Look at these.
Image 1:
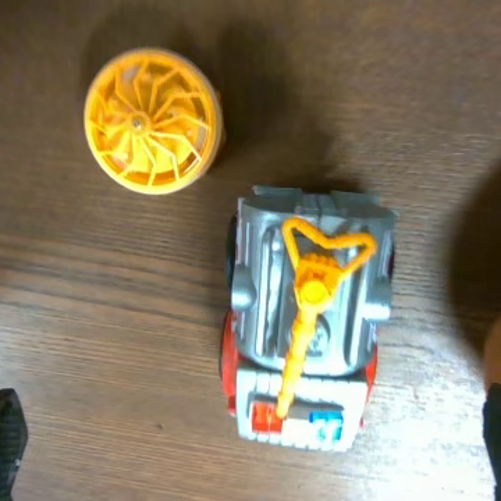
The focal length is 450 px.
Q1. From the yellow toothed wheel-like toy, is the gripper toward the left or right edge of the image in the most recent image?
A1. right

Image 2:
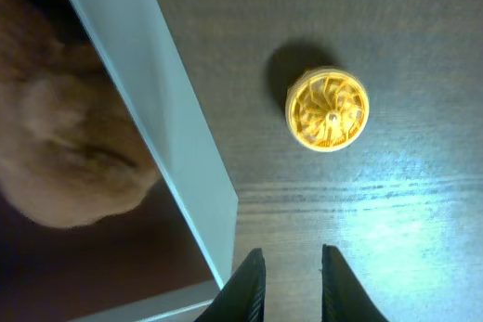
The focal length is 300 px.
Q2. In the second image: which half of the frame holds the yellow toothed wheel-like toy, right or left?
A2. right

